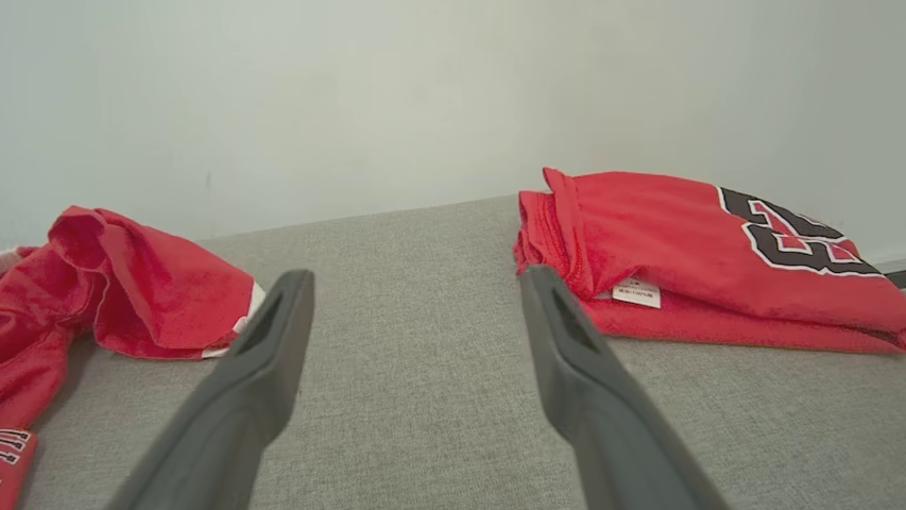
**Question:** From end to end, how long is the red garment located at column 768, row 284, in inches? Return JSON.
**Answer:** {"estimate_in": 8.0}

